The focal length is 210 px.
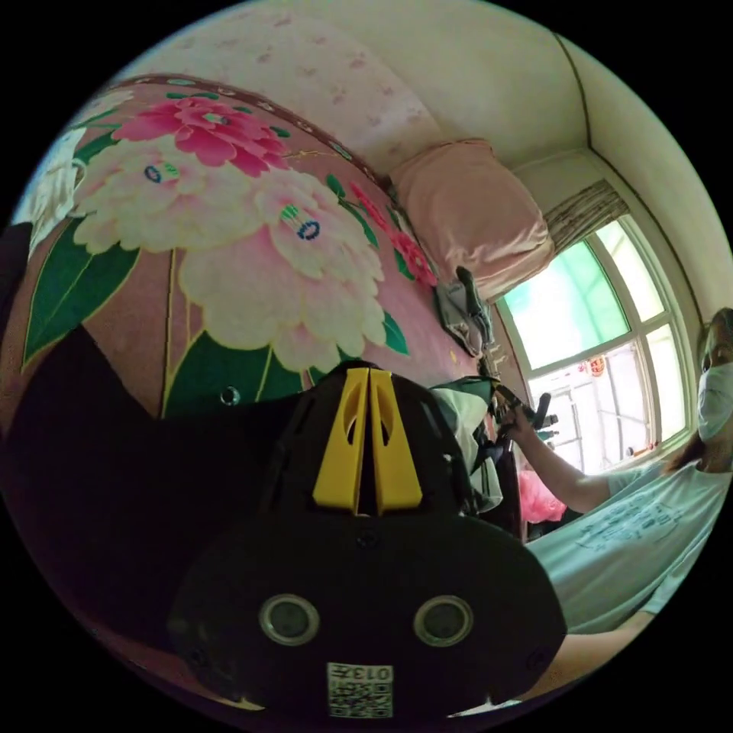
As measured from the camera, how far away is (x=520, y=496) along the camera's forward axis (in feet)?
3.320

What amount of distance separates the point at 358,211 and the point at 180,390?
0.965m

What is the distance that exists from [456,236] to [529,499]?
1.908 m

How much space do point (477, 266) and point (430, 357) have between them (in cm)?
116.7

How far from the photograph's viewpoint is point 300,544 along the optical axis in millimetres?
44

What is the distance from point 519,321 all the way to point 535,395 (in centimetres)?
76.9

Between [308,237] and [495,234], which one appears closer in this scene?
[308,237]

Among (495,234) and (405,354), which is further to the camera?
(495,234)

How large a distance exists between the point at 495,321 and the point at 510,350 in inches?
11.81

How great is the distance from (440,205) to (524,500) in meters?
2.210

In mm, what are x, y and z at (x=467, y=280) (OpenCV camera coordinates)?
(541, -502, 1043)

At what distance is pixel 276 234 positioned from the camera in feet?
1.244

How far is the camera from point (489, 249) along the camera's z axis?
4.266ft

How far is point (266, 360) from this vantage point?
27.8 cm

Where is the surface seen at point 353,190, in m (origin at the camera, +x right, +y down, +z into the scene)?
(-0.078, -0.947, 0.883)

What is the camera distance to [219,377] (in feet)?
0.720

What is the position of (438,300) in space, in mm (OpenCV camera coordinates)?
(418, -431, 1206)

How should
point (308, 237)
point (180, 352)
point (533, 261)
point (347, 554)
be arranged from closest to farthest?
point (347, 554) < point (180, 352) < point (308, 237) < point (533, 261)

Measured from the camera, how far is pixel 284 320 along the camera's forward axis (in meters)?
0.326

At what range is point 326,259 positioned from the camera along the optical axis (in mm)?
483

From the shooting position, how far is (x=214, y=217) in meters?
0.267

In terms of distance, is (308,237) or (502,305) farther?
(502,305)

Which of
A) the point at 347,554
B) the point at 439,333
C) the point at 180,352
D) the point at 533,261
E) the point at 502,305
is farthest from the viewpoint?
the point at 502,305
